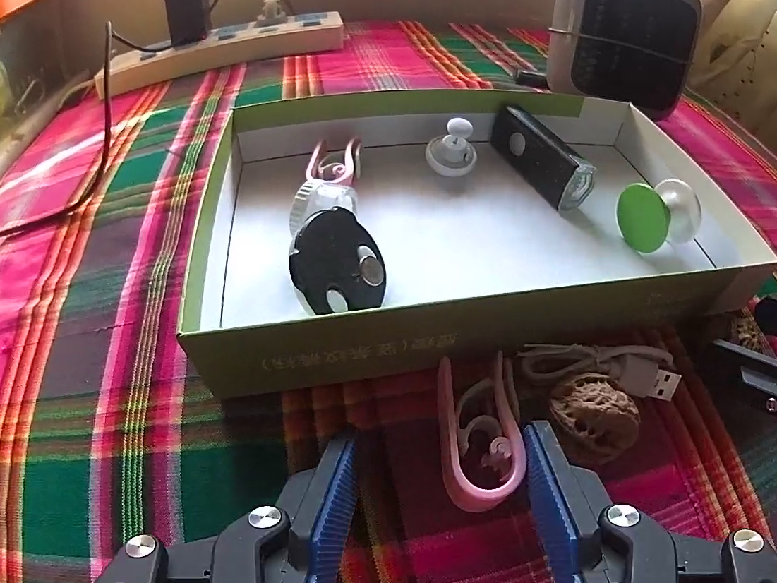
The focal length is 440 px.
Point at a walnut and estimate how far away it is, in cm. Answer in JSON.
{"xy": [593, 418], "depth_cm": 11.5}
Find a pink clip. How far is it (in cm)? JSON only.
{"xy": [477, 464], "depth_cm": 12.5}
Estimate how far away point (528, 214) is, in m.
0.20
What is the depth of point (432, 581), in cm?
10.5
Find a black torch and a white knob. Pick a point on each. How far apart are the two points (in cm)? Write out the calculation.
Black torch: pixel (540, 164), depth: about 20.5 cm
White knob: pixel (452, 153), depth: about 20.2 cm
Gap across the image: about 4.5 cm
Depth gap = 20.5 - 20.2 = 0.3 cm
Straight-line distance = sqrt(gap across the image^2 + depth gap^2) = sqrt(4.5^2 + 0.3^2) = 4.5 cm
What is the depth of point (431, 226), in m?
0.19
